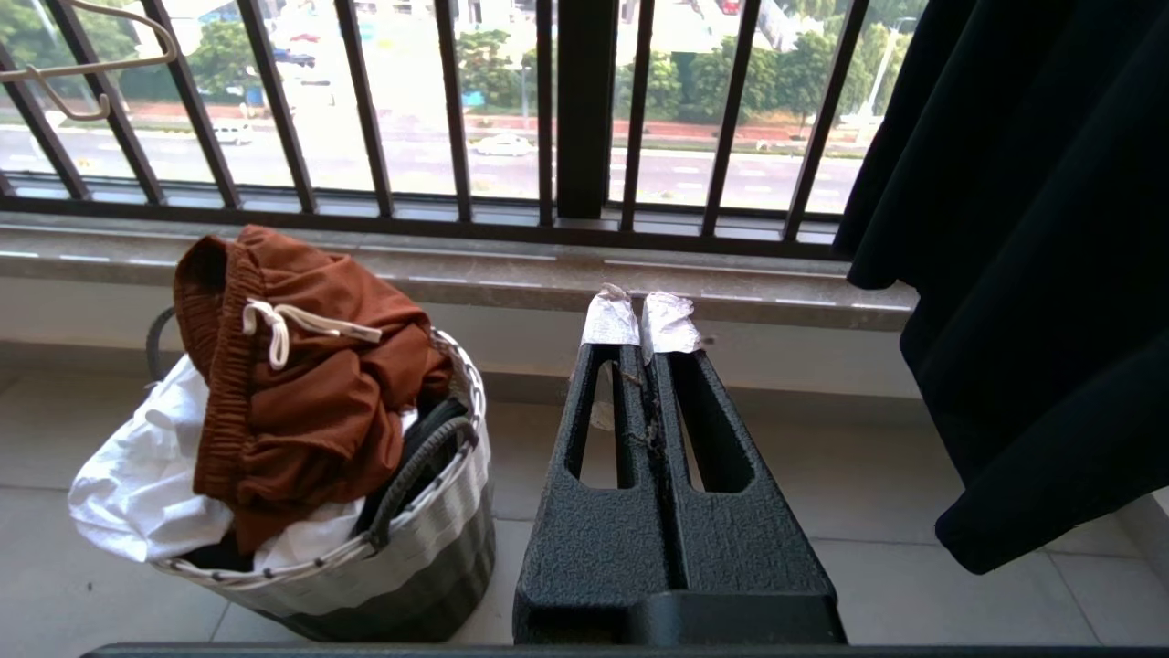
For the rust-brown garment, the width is 22 centimetres.
